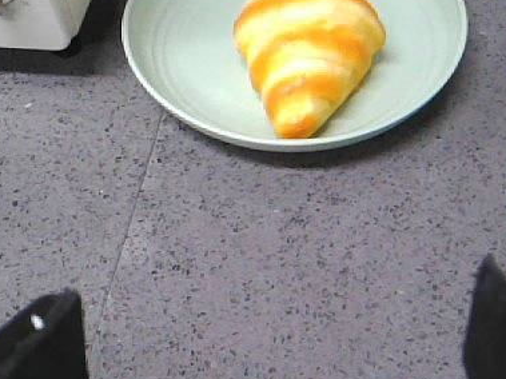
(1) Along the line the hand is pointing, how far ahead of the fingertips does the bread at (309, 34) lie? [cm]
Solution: 24.5 centimetres
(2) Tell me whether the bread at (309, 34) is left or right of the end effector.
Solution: right
